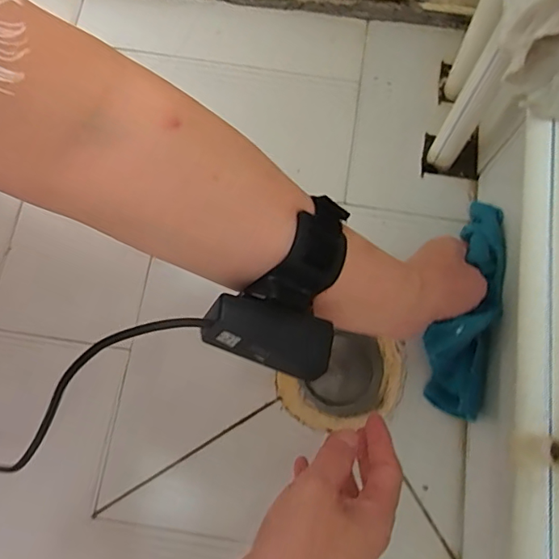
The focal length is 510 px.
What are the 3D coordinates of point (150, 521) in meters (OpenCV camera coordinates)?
(-0.103, 0.194, 0.409)

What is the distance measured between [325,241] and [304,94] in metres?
0.281

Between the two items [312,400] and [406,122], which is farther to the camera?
[406,122]

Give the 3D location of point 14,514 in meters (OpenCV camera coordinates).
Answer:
(-0.206, 0.182, 0.396)

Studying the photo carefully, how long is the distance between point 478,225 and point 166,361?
30.4 centimetres

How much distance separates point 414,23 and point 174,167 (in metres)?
0.406

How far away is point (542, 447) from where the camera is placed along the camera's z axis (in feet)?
0.687

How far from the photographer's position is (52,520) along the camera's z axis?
1.307 ft

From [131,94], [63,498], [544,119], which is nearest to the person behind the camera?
[131,94]

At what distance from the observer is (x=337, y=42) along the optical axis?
1.712 feet

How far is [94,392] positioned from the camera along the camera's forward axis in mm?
435

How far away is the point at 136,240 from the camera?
0.870 ft

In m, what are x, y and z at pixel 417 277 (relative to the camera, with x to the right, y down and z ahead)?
(0.086, -0.001, 0.318)

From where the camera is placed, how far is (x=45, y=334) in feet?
1.456

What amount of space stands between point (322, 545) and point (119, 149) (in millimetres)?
206

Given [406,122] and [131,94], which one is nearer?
[131,94]

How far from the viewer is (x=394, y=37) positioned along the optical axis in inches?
20.58

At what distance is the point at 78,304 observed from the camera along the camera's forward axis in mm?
469

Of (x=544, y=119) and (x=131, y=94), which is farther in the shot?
(x=544, y=119)

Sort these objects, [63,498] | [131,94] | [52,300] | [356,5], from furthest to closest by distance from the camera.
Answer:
[356,5] → [52,300] → [63,498] → [131,94]

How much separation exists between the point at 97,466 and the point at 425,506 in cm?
26.9

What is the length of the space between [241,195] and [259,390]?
0.306m

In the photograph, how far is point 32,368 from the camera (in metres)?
0.438
